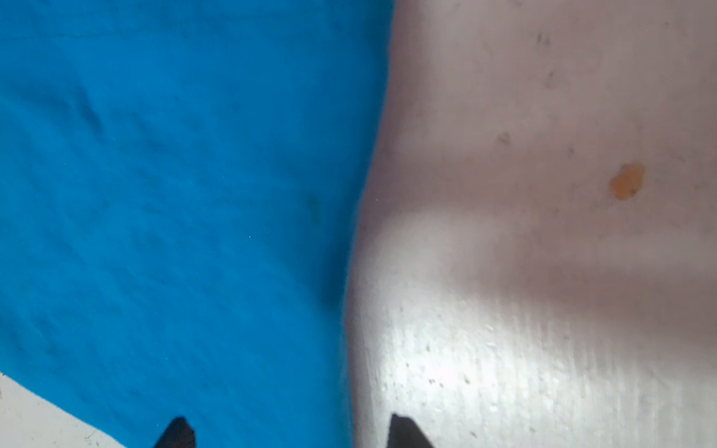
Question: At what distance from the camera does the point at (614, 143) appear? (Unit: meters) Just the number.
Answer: 0.106

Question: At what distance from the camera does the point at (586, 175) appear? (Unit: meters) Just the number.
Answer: 0.109

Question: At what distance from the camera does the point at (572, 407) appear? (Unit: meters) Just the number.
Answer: 0.125

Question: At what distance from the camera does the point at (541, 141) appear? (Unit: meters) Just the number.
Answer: 0.110

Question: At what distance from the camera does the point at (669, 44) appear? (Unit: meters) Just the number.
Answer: 0.098

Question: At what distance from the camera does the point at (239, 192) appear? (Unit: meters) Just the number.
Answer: 0.124

